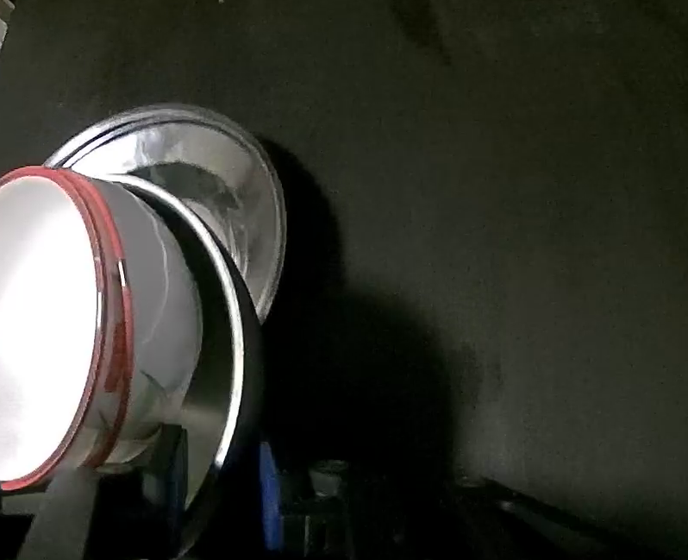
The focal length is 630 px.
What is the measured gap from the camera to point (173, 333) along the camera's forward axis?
13.7cm

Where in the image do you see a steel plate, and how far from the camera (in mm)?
[228, 377], 147 mm

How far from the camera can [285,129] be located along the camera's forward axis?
313 millimetres

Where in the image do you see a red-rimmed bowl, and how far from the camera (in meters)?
(21, 325), 0.148 meters

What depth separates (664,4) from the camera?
27.7cm

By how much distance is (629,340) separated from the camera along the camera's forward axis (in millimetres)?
226

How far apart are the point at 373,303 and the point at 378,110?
97 mm

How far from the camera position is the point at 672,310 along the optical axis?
22.5cm

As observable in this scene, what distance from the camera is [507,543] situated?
0.232 ft

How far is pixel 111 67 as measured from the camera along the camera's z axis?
0.38 metres

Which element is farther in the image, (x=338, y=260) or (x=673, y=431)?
(x=338, y=260)

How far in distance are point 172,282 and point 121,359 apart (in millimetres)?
20

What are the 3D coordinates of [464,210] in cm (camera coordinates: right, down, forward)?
(5.1, -2.9, 26.7)

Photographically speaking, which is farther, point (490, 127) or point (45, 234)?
point (490, 127)

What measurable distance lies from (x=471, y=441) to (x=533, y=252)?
78 millimetres

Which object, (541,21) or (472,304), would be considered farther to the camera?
(541,21)

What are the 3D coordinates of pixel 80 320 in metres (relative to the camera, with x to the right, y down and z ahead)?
(-0.059, 0.009, 0.136)

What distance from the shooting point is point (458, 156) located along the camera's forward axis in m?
0.28

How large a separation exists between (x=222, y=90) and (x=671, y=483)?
28.8 centimetres
